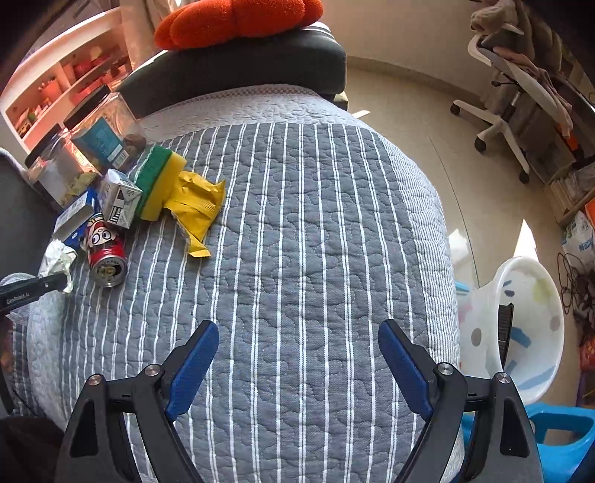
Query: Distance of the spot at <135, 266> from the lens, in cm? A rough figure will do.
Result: Around 24 cm.
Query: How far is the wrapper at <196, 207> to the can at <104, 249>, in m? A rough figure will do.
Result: Looks like 0.13 m.
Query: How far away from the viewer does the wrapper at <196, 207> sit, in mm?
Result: The depth is 249 mm.
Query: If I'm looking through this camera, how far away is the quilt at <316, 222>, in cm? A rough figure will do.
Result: Approximately 26 cm.
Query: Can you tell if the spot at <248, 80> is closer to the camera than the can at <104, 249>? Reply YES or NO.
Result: NO
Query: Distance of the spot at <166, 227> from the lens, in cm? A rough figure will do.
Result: It's roughly 26 cm from the lens.
